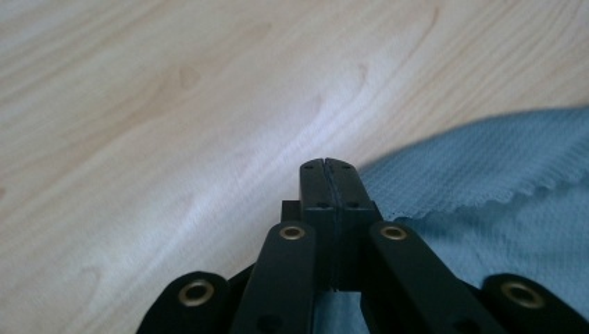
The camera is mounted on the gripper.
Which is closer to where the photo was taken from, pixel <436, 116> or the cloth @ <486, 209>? The cloth @ <486, 209>.
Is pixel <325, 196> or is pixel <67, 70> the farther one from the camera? Pixel <67, 70>.
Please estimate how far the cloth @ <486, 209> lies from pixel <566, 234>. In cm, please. 3.0 cm.
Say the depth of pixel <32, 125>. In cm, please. 15.8 cm.
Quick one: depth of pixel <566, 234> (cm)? 11.6 cm.
